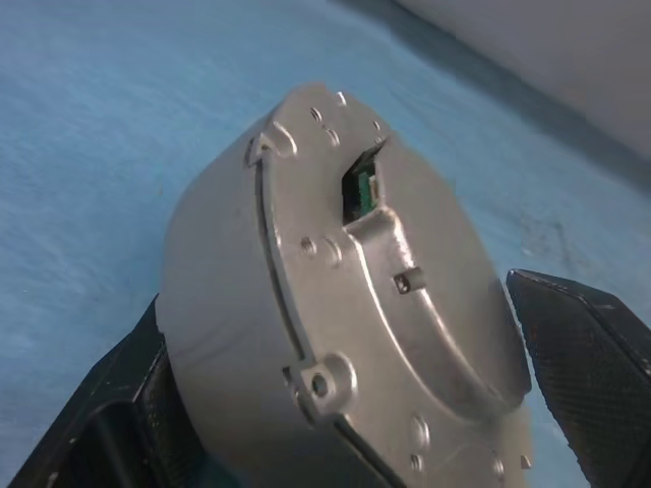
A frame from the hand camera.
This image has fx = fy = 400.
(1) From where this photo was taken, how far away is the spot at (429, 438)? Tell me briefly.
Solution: The spot at (429, 438) lies at roughly 2.6 inches from the camera.
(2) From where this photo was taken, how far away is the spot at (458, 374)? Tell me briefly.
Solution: The spot at (458, 374) lies at roughly 2.9 inches from the camera.
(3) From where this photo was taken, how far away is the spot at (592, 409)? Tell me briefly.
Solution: The spot at (592, 409) lies at roughly 2.8 inches from the camera.
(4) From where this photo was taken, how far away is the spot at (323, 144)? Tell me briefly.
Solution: The spot at (323, 144) lies at roughly 3.2 inches from the camera.
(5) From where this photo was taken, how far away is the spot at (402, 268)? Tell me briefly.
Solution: The spot at (402, 268) lies at roughly 2.9 inches from the camera.
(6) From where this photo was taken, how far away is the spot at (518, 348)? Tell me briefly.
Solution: The spot at (518, 348) lies at roughly 3.6 inches from the camera.
